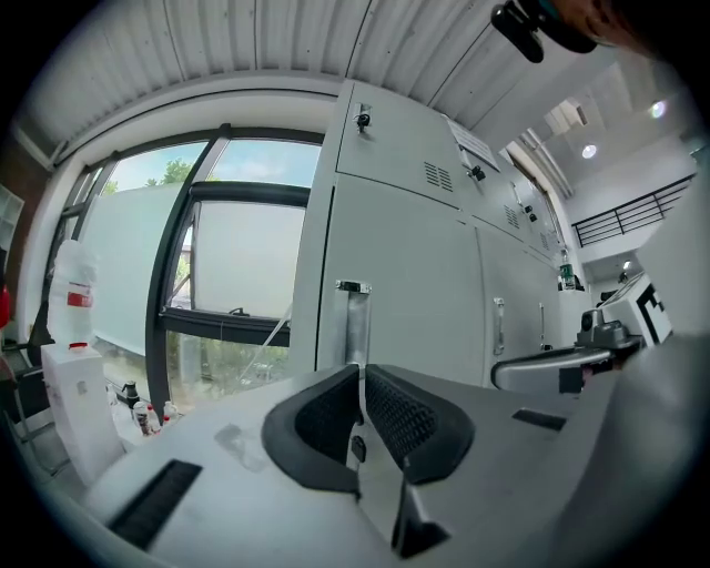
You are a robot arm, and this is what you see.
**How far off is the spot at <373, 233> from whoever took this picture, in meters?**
roughly 0.222 meters

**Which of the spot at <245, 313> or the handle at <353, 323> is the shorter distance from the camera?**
the handle at <353, 323>

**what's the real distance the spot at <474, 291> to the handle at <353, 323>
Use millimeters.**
roughly 225 millimeters

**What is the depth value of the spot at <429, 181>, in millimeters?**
roughly 284 millimeters

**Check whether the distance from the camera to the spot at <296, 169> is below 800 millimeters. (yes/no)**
no

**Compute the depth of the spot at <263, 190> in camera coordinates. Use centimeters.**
roughly 87.6 centimeters

